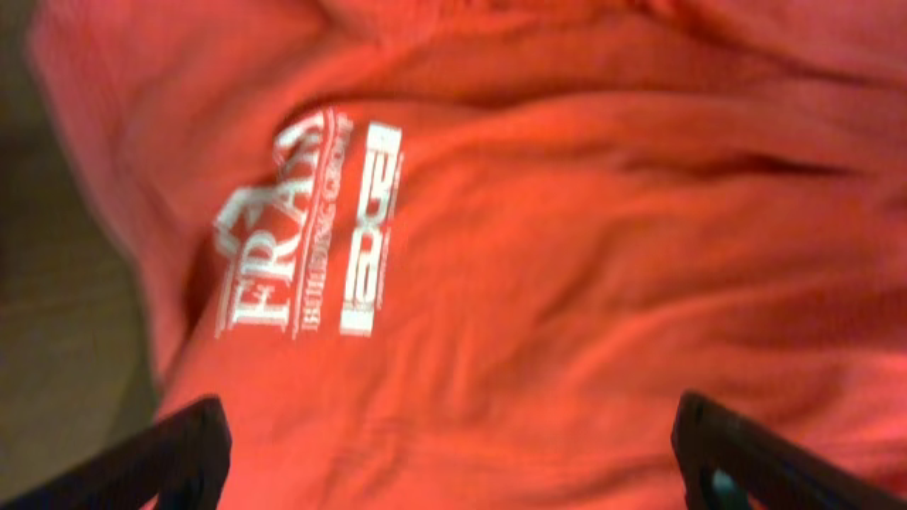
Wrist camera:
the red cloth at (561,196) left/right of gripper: Right.
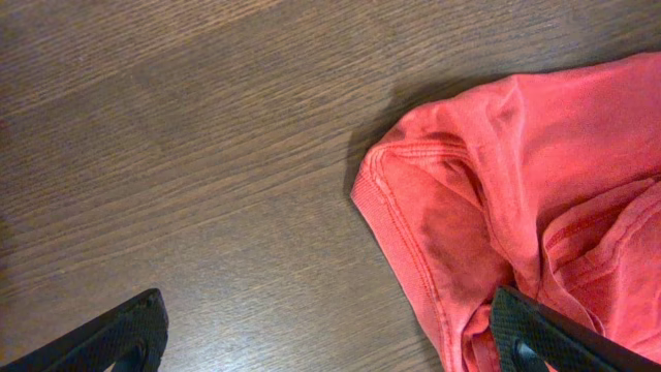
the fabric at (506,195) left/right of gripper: Right.
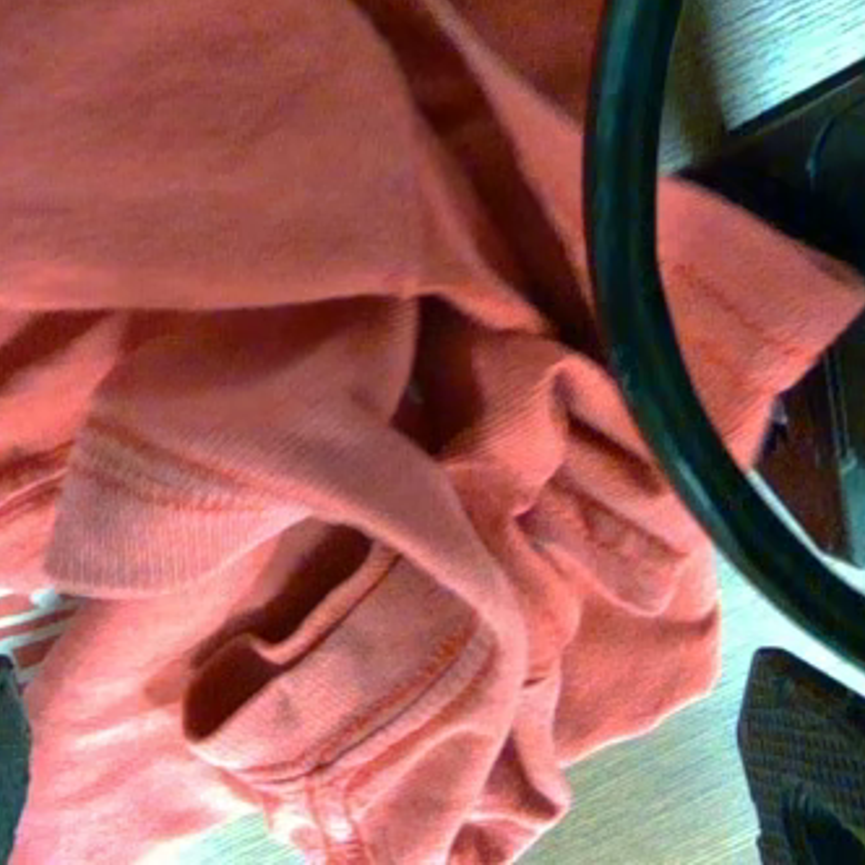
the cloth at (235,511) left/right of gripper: Left.
